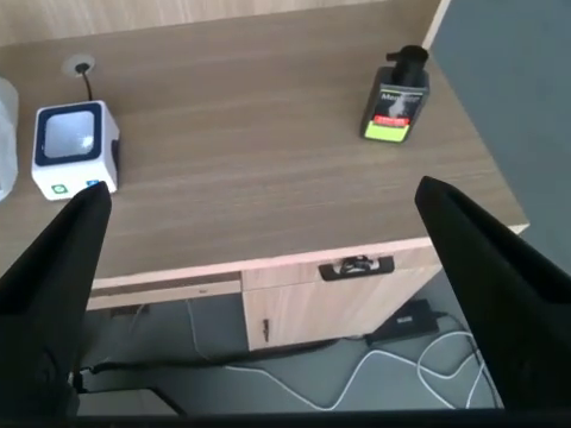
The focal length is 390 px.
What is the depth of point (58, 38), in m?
0.703
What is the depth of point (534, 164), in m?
1.411
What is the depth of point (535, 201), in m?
1.336
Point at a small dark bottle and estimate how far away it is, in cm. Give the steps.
Location: (400, 93)
Endpoints: (383, 140), (415, 46)
Span in the image = √((415 − 383)² + (140 − 46)²) = 99 px
Physical span ≈ 12.9 cm
Distance = focal length × physical span / span in the image = 390 × 12.9 / 99 = 50.8 cm
